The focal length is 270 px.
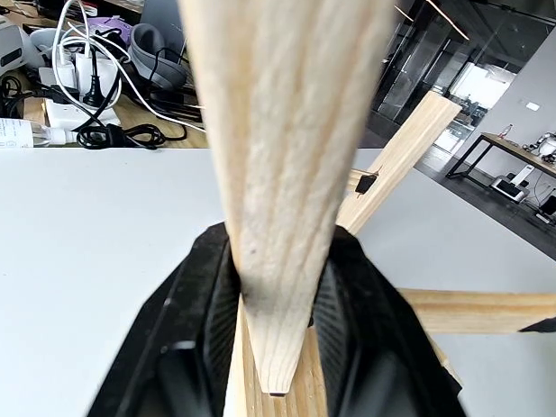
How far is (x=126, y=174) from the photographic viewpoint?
0.38 m

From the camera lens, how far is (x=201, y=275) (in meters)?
0.06

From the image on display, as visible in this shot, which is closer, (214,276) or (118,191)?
(214,276)

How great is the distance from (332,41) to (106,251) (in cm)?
30.6

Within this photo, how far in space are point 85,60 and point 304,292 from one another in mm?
555

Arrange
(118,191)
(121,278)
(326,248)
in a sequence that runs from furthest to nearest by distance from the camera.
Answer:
(118,191) → (121,278) → (326,248)

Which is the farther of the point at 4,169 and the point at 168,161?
the point at 168,161

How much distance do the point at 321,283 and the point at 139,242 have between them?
0.925 feet

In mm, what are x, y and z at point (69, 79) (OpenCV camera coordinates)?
(-330, -204, 439)

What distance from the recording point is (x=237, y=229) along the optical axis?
0.06 metres

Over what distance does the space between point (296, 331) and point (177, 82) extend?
2.247 ft

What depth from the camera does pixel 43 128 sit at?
37.6 cm

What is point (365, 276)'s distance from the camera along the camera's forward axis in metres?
0.06

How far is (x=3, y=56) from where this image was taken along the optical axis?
357 millimetres

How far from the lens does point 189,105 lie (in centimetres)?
66.1

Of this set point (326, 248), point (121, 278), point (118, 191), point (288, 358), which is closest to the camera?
point (326, 248)

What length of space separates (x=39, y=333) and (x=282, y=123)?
260 mm

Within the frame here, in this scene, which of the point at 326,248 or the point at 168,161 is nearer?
the point at 326,248

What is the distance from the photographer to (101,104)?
0.45m

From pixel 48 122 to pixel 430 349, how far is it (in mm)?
541

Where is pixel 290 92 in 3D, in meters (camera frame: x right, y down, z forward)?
(0.002, -0.018, 0.043)

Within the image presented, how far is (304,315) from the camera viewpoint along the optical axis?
0.267 ft

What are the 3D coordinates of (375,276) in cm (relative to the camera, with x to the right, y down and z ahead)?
(2.2, 1.6, 6.2)
